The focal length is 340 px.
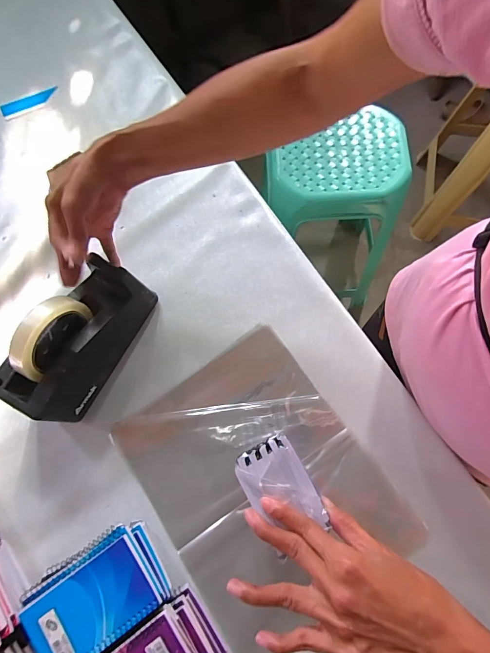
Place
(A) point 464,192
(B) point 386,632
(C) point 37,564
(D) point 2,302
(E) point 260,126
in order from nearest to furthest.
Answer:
(B) point 386,632
(E) point 260,126
(C) point 37,564
(D) point 2,302
(A) point 464,192

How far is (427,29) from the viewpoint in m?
0.19

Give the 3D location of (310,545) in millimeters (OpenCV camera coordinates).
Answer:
(53, 177, 264)

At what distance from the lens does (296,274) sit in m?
0.51

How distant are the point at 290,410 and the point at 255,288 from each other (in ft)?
0.59

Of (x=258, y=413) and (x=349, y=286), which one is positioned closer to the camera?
(x=258, y=413)

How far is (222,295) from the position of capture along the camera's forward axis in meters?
0.50

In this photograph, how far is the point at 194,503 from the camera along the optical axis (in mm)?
419

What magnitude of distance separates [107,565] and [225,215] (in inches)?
19.02

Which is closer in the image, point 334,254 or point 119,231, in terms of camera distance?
point 119,231

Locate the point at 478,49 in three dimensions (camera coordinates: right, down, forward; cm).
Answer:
(11.8, -13.9, 17.9)

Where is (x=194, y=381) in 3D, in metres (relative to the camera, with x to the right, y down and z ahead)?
(-0.068, 0.076, 0.464)

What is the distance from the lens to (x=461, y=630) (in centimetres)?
21.1

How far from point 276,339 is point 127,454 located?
9.81 inches

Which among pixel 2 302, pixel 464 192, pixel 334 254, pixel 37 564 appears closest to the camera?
pixel 37 564

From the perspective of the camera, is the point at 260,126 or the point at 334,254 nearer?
the point at 260,126

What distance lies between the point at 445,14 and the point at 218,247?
37.5 cm

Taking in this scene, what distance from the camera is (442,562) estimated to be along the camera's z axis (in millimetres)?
402

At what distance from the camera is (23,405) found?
386mm

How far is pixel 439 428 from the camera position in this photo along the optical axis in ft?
1.32

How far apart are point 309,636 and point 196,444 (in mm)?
244

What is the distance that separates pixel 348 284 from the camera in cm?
145.1

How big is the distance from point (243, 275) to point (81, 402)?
0.28m
